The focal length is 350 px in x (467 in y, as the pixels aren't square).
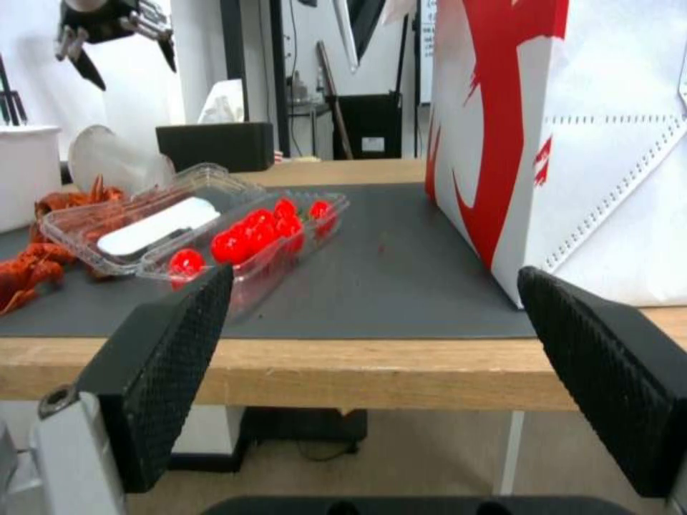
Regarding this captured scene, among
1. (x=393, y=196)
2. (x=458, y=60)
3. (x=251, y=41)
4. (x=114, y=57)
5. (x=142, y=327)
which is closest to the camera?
(x=142, y=327)

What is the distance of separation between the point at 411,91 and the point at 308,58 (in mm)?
801

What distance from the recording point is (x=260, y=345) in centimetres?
22.4

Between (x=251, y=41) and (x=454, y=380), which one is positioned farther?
(x=251, y=41)

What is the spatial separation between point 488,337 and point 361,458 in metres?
1.029

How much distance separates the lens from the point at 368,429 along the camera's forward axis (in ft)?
4.038

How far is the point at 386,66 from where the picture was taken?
2.598 m

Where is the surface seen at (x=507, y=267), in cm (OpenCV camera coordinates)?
(11.8, 0.5, 25.1)

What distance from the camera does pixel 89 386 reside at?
0.071 m

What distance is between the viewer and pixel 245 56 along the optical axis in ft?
3.257

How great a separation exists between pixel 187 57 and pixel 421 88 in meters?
1.931

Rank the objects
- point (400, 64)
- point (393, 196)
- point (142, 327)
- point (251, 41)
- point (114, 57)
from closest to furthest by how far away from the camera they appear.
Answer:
point (142, 327), point (393, 196), point (114, 57), point (251, 41), point (400, 64)

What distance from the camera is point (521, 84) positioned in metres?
0.224

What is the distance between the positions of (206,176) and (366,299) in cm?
29.0

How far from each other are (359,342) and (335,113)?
2512mm

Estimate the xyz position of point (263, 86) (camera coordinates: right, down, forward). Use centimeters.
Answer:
(-28.0, -44.3, 119.4)

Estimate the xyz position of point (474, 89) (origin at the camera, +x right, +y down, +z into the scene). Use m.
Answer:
(0.110, -0.107, 0.293)

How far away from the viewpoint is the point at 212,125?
2.364 feet

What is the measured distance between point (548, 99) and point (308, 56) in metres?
2.657

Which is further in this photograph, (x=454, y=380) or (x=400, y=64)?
(x=400, y=64)

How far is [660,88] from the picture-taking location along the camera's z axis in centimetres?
20.1

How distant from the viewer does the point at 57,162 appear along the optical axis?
502mm

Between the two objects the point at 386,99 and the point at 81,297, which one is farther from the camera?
the point at 386,99
